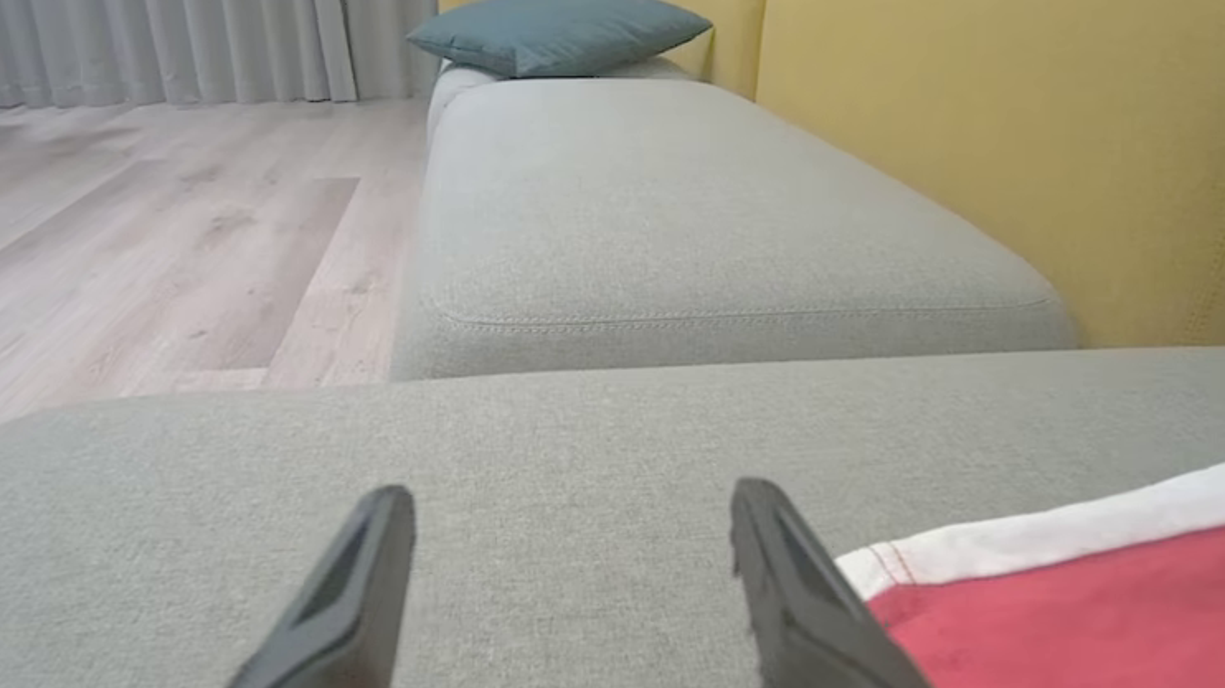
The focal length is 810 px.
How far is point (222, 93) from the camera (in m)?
3.434
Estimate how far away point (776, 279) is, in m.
0.636
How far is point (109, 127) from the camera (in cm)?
295.1
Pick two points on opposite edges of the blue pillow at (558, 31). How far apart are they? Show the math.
Real size ≈ 62.7 cm
Endpoints: (415, 31), (705, 31)
Apparent size = 705 - 415 = 290 px
